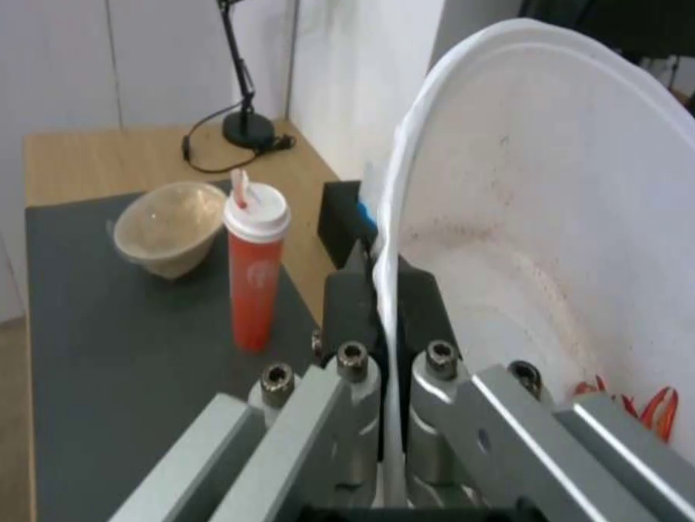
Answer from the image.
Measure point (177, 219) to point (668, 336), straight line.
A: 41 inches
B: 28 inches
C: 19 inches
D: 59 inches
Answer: B
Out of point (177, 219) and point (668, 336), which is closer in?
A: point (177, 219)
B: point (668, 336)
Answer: B
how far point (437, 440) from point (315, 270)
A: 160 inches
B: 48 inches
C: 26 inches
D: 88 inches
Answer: C
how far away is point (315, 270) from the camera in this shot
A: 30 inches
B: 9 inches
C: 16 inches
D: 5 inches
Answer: A
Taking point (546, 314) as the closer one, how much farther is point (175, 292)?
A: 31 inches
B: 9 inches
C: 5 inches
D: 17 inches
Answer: D
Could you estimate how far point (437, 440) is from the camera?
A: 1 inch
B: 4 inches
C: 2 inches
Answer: B
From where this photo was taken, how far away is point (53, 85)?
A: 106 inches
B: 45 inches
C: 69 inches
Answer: B
